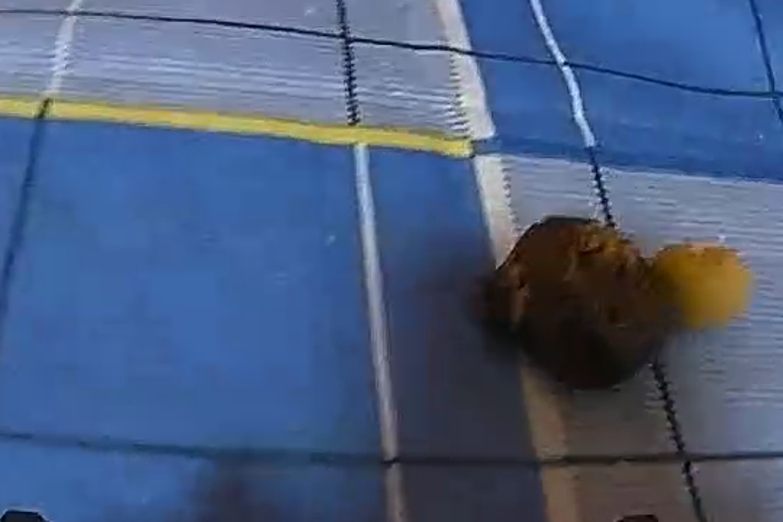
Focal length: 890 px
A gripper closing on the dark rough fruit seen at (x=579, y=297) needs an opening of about 0.045 m.
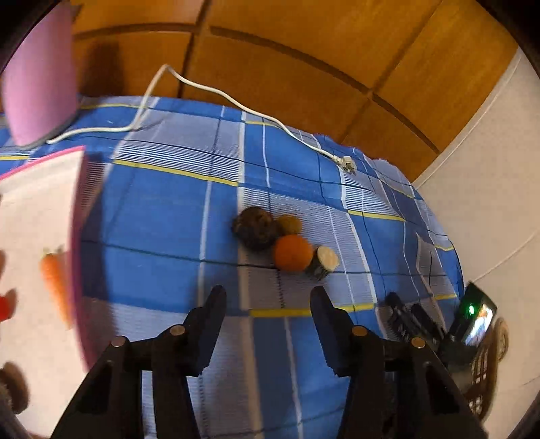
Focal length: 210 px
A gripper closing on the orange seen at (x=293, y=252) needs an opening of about 0.039 m.
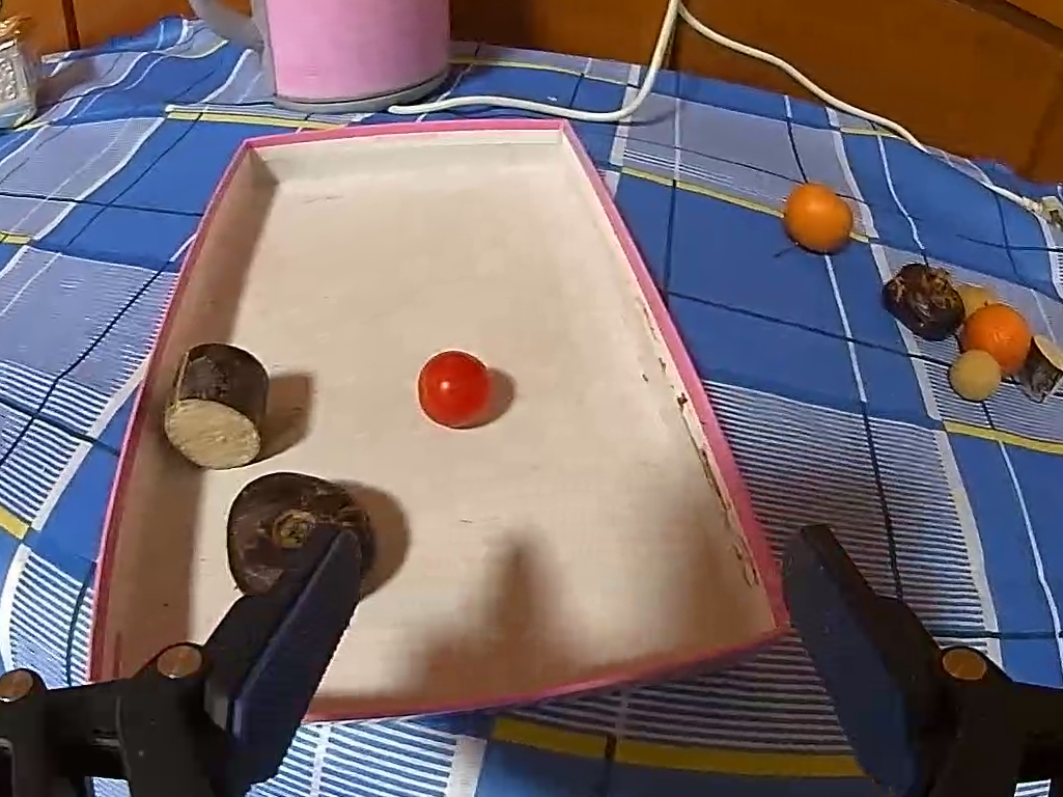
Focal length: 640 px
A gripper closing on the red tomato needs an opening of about 0.025 m.
